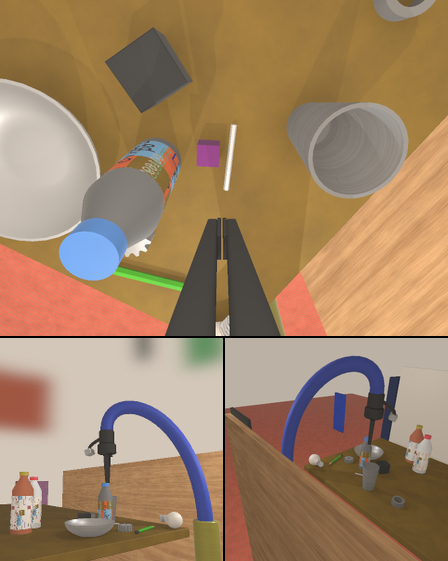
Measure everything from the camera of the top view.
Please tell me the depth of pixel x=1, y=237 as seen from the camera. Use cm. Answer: 31.5 centimeters.
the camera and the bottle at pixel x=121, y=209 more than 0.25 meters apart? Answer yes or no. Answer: No.
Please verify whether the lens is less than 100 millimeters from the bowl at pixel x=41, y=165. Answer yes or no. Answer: No.
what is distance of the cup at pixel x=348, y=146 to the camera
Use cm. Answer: 23.9 centimeters.
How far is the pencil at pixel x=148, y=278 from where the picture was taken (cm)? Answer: 32.7 centimeters.
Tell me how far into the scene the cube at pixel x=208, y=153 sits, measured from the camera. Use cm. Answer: 26.3 centimeters.
